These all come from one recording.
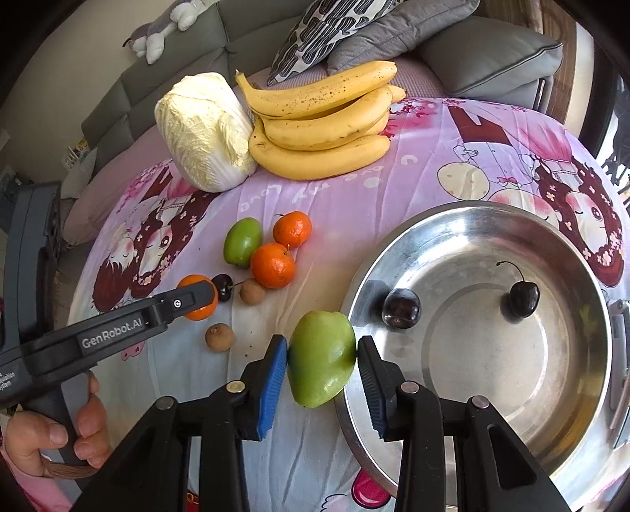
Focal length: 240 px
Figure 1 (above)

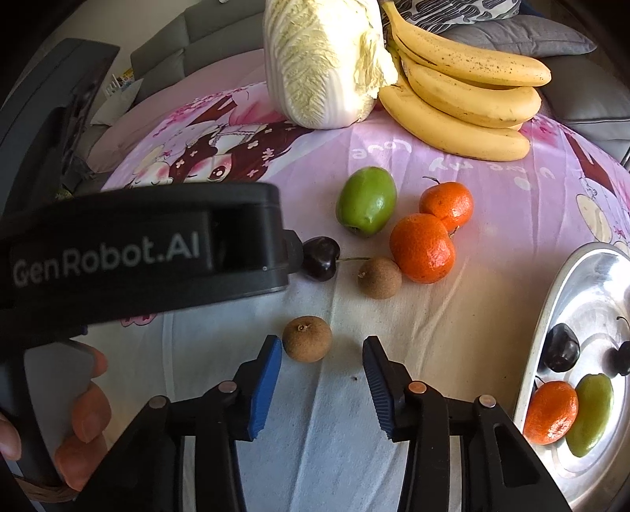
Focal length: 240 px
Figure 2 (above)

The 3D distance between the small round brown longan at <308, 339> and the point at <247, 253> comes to 8.6 cm.
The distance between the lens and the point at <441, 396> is 6.8 cm.
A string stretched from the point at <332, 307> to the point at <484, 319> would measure 9.2 cm.
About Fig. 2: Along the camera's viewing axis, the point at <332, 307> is 14.1 cm out.
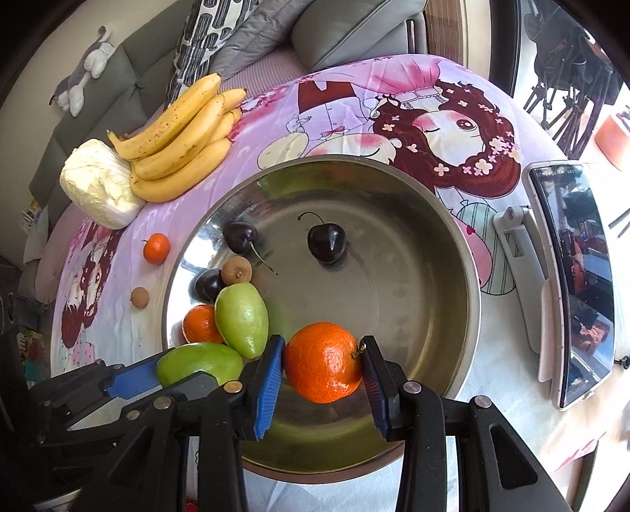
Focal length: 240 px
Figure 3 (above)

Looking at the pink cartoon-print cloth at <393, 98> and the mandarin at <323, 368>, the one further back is the pink cartoon-print cloth.
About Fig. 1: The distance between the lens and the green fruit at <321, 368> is 10.5 cm.
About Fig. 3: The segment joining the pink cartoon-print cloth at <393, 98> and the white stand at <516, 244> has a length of 21.9 cm.
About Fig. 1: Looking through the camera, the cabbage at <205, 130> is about 19.9 cm away.
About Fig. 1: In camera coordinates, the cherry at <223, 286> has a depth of 21.9 cm.
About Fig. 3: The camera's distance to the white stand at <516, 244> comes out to 13.6 cm.
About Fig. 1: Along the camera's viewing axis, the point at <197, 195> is 32.8 cm out.
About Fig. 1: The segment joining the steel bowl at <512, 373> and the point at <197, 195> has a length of 43.8 cm.
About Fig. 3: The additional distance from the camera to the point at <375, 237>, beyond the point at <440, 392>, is 7.0 cm.
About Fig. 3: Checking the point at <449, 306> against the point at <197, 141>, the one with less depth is the point at <449, 306>.
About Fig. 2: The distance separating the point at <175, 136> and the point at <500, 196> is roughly 44.4 cm.
